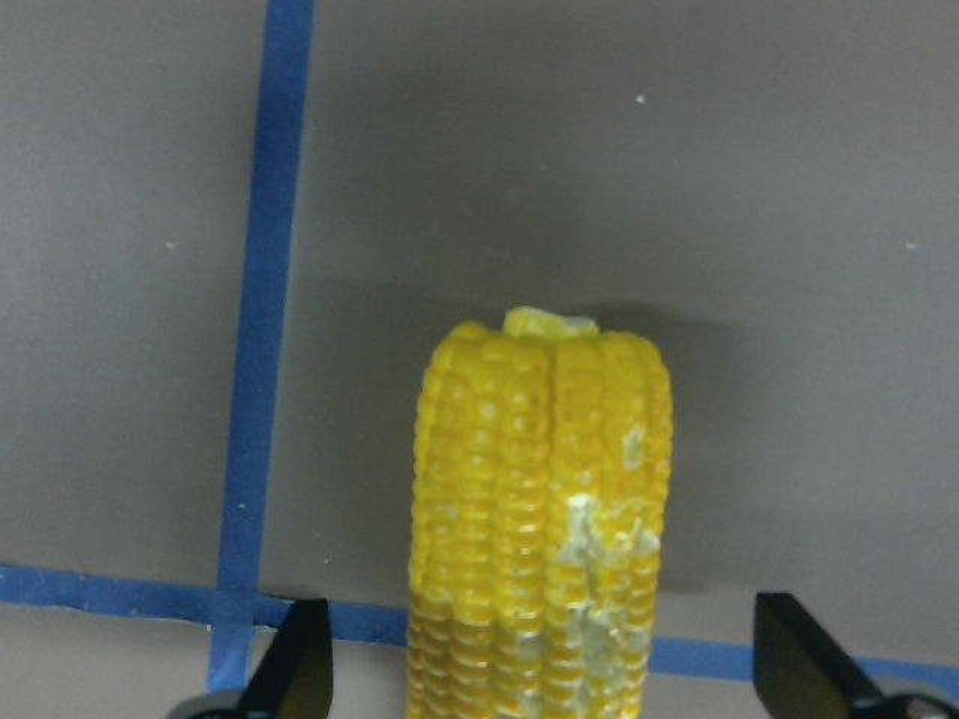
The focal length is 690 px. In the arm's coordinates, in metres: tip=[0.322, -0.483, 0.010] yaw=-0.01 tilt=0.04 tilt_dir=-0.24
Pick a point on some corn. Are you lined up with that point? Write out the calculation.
Corn: at (544, 448)
Going straight down, the gripper lands at: (537, 611)
Offset right in the image ≈ -0.001 m
Offset up in the image ≈ 0.047 m
Image right, in the arm's axes = (cos(yaw), sin(yaw)) = (cos(-0.01), sin(-0.01)) = (1.000, -0.010)
Image up, in the arm's axes = (-sin(yaw), cos(yaw)) = (0.010, 1.000)
Move = offset right · image right + offset up · image up = -0.001 · (1.000, -0.010) + 0.047 · (0.010, 1.000) = (-0.001, 0.047) m
Target = tip + move = (0.322, -0.483) + (-0.001, 0.047) = (0.321, -0.436) m
Distance to move = √((-0.001)² + 0.047²) = 0.047 m
Lined up (within 0.02 m)? 0.047 ≥ 0.02, so no
